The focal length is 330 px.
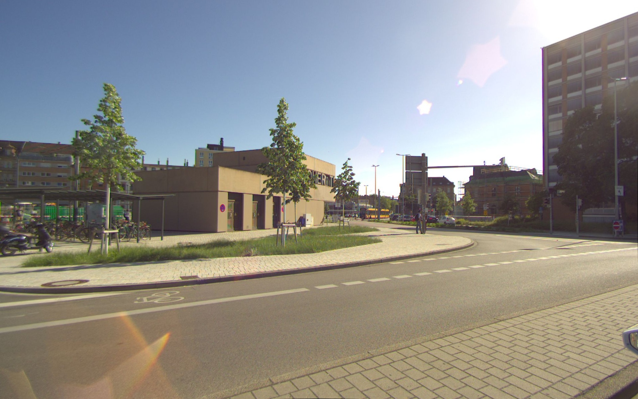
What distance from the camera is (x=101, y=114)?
37.4ft

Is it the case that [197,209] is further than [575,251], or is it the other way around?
[197,209]

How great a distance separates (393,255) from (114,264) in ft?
27.5

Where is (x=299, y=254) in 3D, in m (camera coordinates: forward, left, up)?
(10.77, 0.74, -1.67)

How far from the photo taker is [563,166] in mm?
48474

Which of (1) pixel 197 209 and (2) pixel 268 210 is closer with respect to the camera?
(1) pixel 197 209

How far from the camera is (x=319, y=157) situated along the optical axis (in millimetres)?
39181

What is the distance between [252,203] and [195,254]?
16.9 meters

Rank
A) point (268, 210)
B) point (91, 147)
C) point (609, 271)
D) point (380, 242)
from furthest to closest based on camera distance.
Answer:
point (268, 210)
point (380, 242)
point (91, 147)
point (609, 271)

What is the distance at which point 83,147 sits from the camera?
10208 millimetres

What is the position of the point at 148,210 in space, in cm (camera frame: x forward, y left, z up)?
(2587, 1369, -66)

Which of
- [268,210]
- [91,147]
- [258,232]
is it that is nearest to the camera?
[91,147]

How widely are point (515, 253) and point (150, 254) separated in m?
12.4

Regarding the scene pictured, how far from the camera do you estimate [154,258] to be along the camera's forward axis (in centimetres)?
1043

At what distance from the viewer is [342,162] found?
26.6 metres

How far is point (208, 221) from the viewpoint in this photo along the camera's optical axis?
2339 centimetres

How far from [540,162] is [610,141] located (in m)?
35.3

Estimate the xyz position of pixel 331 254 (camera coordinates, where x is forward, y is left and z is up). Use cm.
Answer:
(1075, -32, -166)

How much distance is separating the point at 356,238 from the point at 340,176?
10.2 m

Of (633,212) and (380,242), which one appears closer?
(380,242)

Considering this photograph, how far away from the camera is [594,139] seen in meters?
41.8

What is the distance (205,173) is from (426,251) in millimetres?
17265

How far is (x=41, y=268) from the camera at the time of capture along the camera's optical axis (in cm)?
849
